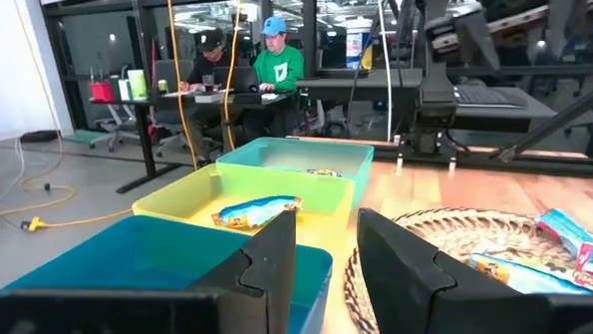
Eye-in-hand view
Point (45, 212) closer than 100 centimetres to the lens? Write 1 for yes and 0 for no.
0
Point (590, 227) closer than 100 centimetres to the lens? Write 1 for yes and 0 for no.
1
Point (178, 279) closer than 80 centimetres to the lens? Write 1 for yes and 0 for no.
1
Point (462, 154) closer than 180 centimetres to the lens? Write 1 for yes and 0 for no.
1
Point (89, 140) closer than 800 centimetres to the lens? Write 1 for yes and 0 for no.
1
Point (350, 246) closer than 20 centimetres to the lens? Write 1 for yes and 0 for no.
0
